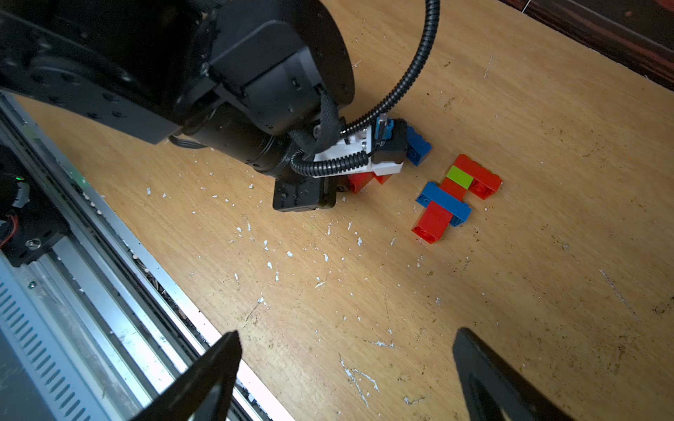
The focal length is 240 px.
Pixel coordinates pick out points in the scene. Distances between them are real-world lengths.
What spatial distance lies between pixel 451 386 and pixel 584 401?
148mm

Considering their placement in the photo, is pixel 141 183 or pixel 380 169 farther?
pixel 141 183

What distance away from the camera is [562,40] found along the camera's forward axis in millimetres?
408

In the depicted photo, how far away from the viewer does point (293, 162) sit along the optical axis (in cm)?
18.7

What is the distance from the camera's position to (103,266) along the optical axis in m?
0.322

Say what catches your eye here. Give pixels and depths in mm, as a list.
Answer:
- lime green brick (459, 176): 311 mm
- flat lego assembly (443, 202): 301 mm
- metal rail (91, 291): 312 mm

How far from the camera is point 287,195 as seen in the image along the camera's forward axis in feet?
0.817

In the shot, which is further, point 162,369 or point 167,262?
point 167,262

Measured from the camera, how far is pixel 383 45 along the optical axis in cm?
41.5

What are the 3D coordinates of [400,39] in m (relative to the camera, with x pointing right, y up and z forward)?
(0.104, 0.280, 0.418)

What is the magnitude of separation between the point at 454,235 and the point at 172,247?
0.388 metres

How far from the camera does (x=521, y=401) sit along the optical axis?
0.061 meters

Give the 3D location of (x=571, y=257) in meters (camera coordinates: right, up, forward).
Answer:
(0.303, -0.060, 0.311)

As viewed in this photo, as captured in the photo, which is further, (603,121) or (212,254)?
(603,121)

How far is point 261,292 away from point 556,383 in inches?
14.38

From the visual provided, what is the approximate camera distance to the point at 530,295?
0.299 meters

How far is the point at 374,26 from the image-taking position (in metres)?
0.427

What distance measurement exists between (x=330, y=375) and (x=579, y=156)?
1.484 feet
